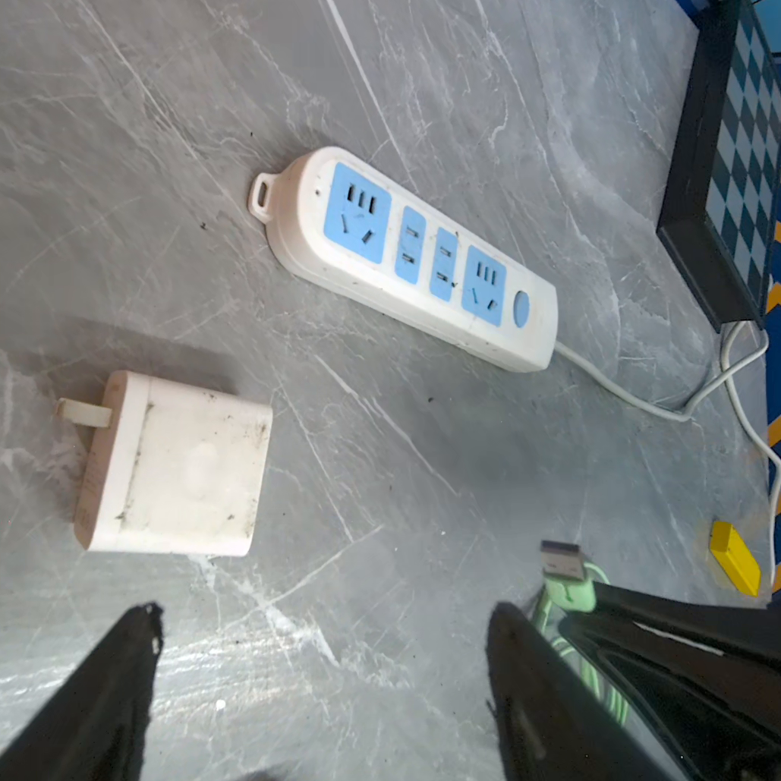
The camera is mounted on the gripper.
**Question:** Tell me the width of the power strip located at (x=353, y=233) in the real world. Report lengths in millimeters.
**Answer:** 58 millimeters

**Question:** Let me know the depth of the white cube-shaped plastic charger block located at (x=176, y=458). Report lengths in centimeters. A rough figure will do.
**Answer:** 17 centimeters

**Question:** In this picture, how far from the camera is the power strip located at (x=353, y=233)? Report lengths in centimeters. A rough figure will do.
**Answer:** 22 centimeters

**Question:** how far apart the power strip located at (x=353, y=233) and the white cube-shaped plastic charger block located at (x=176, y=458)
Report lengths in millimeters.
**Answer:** 115 millimeters

